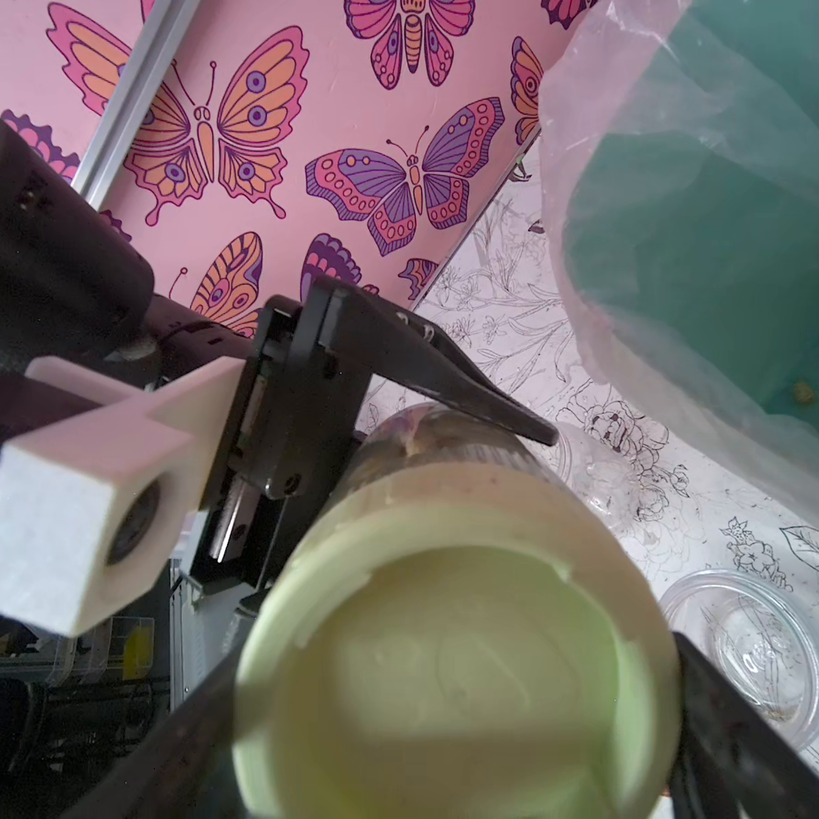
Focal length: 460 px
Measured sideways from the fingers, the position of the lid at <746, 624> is 19.7 cm right.
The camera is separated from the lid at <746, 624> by 31.8 cm.
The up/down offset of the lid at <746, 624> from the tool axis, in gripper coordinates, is 18.3 cm down.
